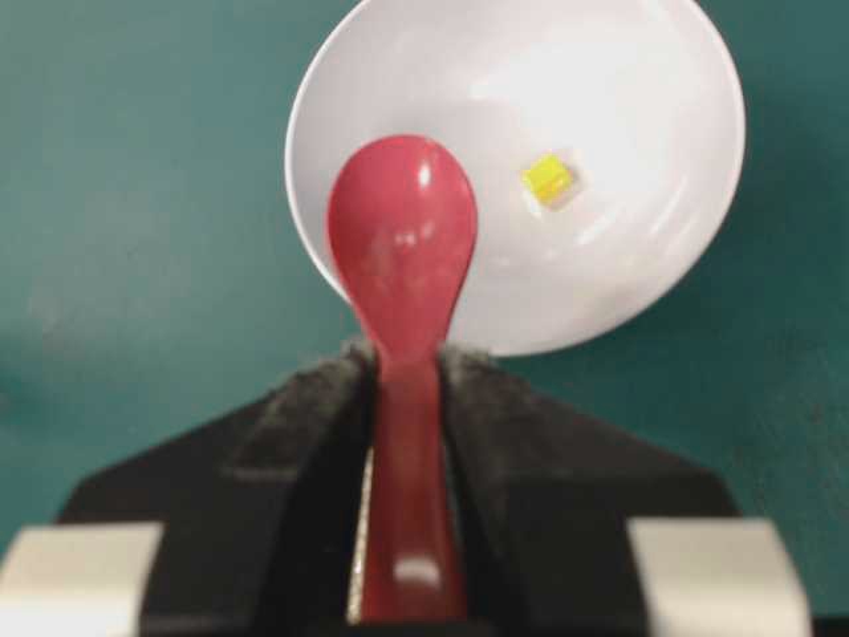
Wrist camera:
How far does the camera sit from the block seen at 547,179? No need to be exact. 32 cm
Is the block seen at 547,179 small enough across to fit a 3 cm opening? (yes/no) yes
